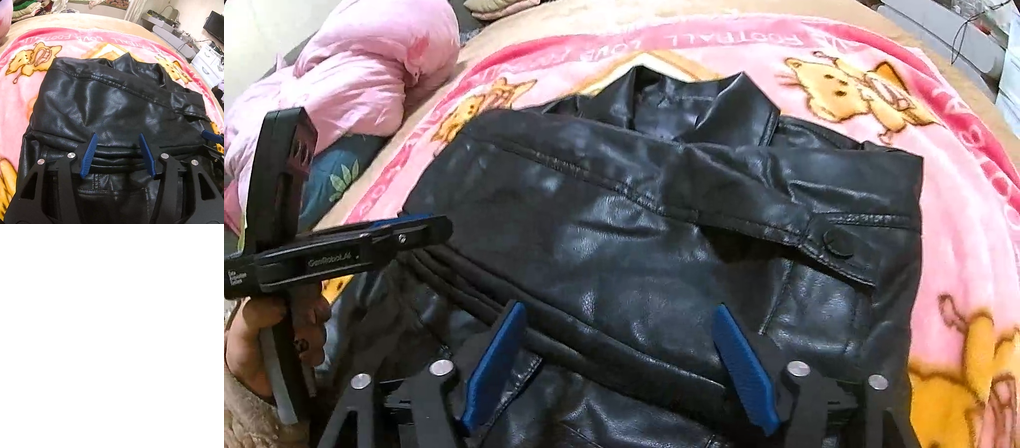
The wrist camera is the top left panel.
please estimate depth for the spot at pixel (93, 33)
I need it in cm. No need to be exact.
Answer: 41 centimetres
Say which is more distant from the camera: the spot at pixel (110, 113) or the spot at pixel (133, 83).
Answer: The spot at pixel (133, 83)
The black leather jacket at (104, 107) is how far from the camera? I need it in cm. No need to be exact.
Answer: 15 centimetres
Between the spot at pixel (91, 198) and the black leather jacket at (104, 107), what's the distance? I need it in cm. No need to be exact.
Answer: 13 centimetres
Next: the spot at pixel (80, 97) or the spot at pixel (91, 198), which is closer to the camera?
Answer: The spot at pixel (91, 198)
